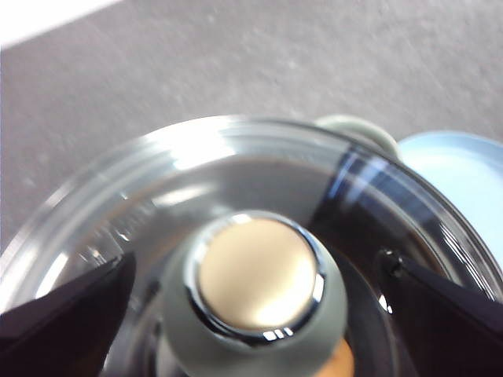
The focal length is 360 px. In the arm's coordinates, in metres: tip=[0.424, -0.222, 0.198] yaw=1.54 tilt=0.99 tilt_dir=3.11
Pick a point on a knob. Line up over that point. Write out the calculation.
Knob: pixel (255, 275)
Going straight down, the gripper lands at: (257, 260)
Error right in the image ~ -0.001 m
Error up in the image ~ -0.009 m
Image right, in the arm's axes = (cos(yaw), sin(yaw)) = (cos(1.54), sin(1.54)) = (0.031, 1.000)
Image up, in the arm's axes = (-sin(yaw), cos(yaw)) = (-1.000, 0.031)
Move = error right * image right + error up * image up = -0.001 * (0.031, 1.000) + (-0.009) * (-1.000, 0.031) = (0.009, -0.001) m
New position = tip + move = (0.424, -0.222) + (0.009, -0.001) = (0.433, -0.223) m
Distance to move = sqrt(0.009**2 + (-0.001)**2) = 0.009 m
Lined up before moving (within 0.02 m)? 0.009 < 0.02, so yes
